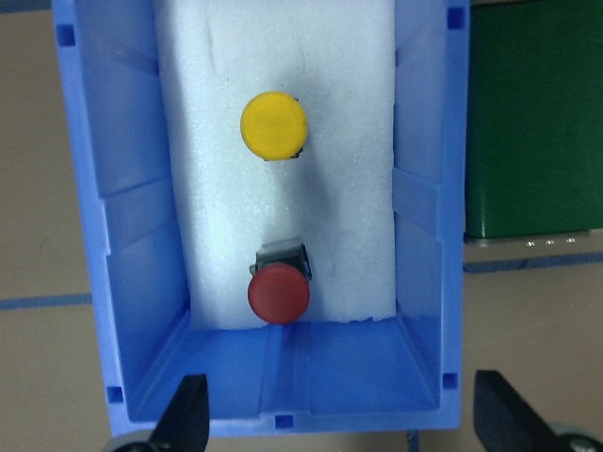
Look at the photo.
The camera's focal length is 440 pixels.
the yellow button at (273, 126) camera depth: 24.4 centimeters.
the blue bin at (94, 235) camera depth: 23.8 centimeters.
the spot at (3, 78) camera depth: 35.1 centimeters.
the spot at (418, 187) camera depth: 26.4 centimeters.
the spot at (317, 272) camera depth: 34.8 centimeters.
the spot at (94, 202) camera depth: 23.5 centimeters.
